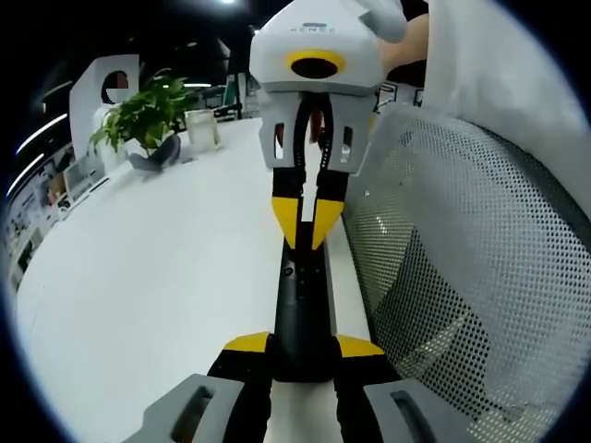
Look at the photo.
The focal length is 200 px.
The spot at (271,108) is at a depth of 10.9 cm.
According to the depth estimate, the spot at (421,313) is 14.4 cm from the camera.
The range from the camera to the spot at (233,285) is 16.1 cm.
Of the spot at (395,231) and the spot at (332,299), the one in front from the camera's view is the spot at (332,299).
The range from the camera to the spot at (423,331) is 13.5 cm.
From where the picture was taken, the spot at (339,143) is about 12.2 cm away.
